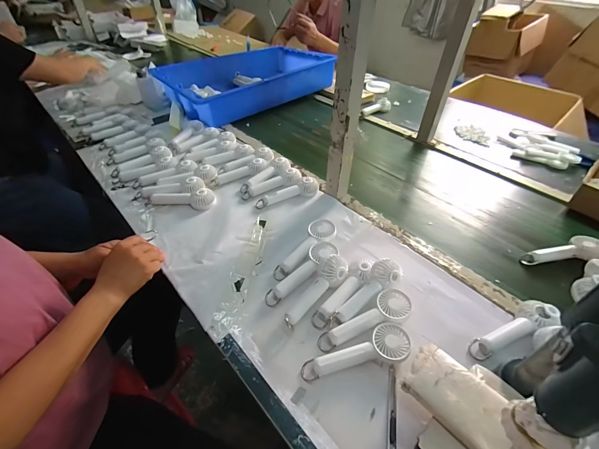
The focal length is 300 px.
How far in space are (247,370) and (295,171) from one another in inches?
19.79

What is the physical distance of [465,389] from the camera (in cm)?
38.3

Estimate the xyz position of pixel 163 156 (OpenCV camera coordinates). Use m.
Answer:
(-0.392, -0.196, 0.871)

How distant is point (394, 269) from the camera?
1.749 feet

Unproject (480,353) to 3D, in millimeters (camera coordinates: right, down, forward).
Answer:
(280, 199, 468)

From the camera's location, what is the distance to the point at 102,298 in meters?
0.47

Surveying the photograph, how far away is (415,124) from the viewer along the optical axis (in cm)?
108.1

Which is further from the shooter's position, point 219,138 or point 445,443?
point 219,138

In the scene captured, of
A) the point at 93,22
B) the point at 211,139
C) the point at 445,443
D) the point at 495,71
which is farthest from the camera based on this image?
the point at 495,71

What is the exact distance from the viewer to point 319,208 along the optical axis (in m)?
0.72

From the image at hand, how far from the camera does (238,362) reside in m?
0.46

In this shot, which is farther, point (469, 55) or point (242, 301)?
point (469, 55)

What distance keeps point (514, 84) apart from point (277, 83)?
1.26 metres

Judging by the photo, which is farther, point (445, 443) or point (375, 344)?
point (375, 344)

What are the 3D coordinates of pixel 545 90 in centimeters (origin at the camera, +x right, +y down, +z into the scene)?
(120.7, -65.9, 149.0)

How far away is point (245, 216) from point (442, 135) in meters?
0.73

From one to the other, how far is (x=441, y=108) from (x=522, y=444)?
2.789 ft

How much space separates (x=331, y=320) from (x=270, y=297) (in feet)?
0.37

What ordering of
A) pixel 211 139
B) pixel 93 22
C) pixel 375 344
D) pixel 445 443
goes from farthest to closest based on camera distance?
pixel 93 22 > pixel 211 139 > pixel 375 344 > pixel 445 443

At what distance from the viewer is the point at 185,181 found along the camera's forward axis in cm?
74.0

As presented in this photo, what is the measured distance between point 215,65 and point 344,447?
55.74 inches

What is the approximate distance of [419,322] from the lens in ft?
1.69

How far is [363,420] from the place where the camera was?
0.41 meters
